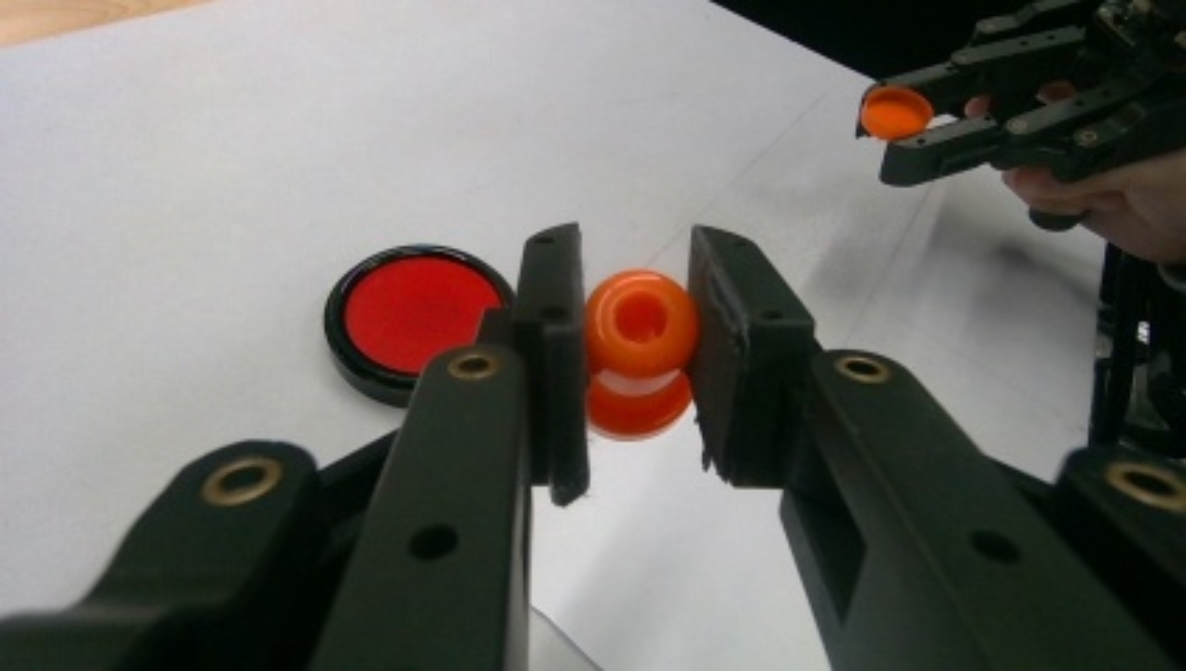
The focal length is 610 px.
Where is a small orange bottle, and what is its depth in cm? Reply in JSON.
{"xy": [639, 308], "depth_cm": 10.3}
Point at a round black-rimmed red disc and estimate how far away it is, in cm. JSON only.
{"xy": [409, 303], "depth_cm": 22.1}
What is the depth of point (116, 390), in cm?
18.9
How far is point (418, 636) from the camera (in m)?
0.044
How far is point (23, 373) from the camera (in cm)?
18.7
